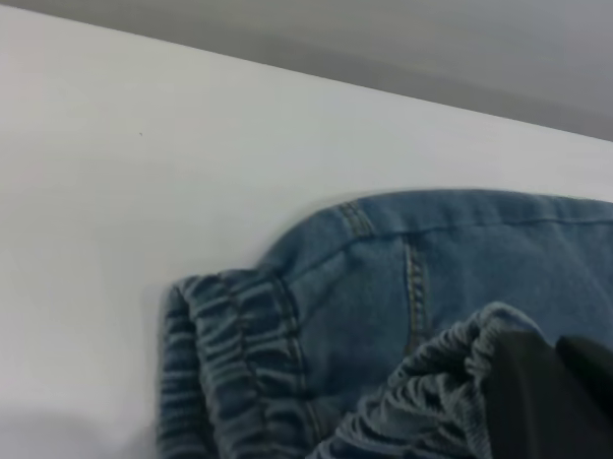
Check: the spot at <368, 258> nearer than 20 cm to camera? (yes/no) no
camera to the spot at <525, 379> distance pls 10.5 cm
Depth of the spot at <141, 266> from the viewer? 23.9 cm
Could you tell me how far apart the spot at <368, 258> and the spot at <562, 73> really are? 27.3 cm
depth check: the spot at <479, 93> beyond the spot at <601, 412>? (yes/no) yes
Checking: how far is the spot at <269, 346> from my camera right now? 24.8 cm
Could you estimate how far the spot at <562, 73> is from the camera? 46.7 cm
